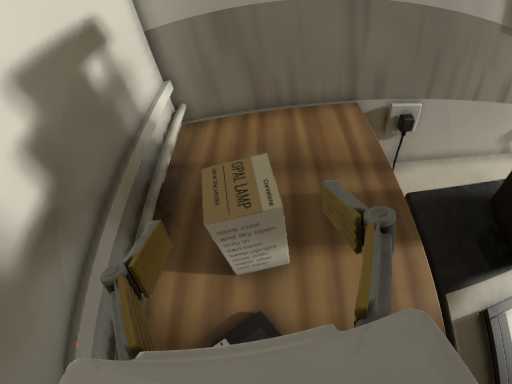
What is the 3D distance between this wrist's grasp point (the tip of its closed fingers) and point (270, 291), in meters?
0.153

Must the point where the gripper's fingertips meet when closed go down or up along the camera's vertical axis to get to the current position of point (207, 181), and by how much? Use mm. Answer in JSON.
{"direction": "up", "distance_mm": 31}

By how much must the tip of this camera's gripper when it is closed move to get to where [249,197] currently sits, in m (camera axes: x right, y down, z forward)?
(0.003, -0.016, 0.049)

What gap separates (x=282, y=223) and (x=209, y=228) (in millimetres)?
66

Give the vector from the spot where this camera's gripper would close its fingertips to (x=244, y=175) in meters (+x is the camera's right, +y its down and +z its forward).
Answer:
(-0.002, -0.036, 0.066)

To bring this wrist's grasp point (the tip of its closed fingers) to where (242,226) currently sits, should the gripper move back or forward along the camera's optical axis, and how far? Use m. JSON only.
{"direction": "forward", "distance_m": 0.050}

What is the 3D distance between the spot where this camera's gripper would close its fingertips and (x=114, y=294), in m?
0.094

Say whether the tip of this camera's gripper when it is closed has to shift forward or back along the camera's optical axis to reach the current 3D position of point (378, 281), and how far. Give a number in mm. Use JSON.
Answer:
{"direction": "back", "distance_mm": 89}

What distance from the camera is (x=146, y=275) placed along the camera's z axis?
0.134 meters

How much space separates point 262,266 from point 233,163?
5.16 inches

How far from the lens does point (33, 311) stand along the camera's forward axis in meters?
0.137

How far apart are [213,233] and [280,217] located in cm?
6.1

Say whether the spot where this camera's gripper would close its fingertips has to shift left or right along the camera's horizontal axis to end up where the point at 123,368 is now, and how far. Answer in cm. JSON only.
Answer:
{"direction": "left", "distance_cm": 2.2}

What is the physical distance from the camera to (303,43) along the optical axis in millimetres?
396

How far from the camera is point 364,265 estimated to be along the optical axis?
87mm

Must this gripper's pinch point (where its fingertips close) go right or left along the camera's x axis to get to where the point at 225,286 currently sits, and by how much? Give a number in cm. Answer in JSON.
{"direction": "left", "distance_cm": 2.9}

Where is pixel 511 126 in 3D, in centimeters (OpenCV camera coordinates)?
(80.4, -20.6, 48.8)

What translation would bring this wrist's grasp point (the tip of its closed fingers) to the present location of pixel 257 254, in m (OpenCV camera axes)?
(0.011, 0.047, 0.098)

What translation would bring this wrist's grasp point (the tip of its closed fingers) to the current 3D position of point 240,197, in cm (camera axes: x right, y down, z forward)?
(-0.4, -1.6, 5.0)

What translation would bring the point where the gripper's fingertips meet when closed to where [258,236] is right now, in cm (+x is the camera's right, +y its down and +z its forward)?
(1.1, 2.2, 6.8)
